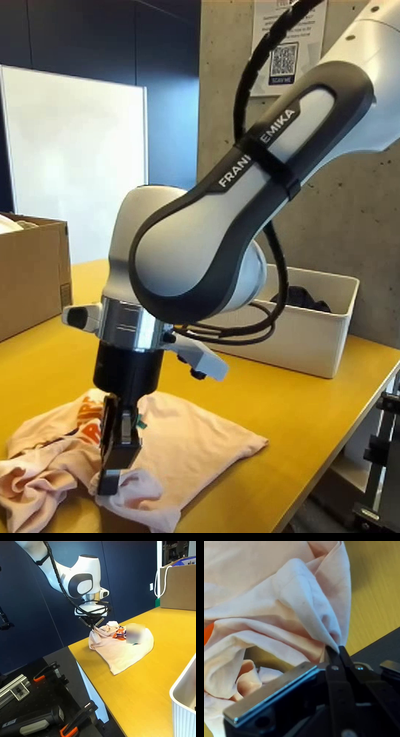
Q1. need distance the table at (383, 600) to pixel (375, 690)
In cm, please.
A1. 19 centimeters.

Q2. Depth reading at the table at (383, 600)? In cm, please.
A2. 26 centimeters.

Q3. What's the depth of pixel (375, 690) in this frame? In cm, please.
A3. 10 centimeters.

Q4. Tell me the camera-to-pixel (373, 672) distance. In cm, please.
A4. 12 centimeters.

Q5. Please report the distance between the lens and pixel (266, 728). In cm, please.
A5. 9 centimeters.

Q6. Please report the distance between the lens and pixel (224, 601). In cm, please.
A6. 21 centimeters.

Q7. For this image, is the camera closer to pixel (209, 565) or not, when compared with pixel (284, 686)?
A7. No.

